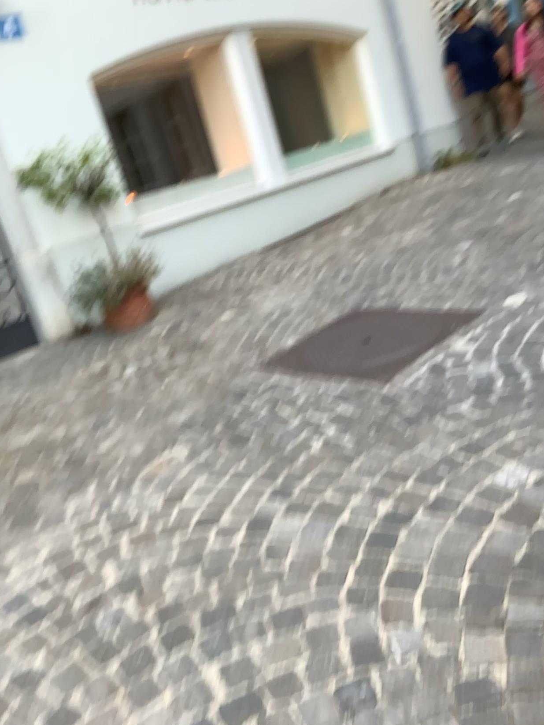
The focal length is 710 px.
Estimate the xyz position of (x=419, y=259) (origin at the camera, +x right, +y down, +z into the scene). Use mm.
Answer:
(985, -688, 4765)

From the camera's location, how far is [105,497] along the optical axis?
8.93 feet

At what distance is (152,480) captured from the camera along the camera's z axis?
9.08ft

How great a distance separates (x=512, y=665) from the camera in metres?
1.52

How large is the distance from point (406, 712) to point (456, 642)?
215 mm

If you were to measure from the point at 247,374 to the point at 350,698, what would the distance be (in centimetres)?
220

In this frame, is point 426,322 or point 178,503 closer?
point 178,503

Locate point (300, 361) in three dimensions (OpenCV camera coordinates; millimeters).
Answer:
(144, -4, 3578)

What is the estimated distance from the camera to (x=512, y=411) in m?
2.51

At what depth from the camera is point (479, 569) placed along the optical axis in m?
1.82

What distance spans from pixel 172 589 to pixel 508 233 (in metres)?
3.58

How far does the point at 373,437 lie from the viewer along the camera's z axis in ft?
8.61

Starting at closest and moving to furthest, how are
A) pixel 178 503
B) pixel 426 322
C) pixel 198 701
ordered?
pixel 198 701
pixel 178 503
pixel 426 322

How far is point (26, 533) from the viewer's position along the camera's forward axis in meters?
2.59

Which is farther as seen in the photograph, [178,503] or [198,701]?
[178,503]

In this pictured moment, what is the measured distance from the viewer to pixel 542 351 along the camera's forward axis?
2854mm

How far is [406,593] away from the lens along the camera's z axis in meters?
1.81

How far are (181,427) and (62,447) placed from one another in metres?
0.59

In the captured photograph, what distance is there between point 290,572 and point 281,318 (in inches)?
101

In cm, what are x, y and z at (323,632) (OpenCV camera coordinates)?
(13, 66, 174)

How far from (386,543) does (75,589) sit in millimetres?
950

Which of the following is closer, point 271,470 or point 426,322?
point 271,470

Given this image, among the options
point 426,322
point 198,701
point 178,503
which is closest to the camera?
point 198,701
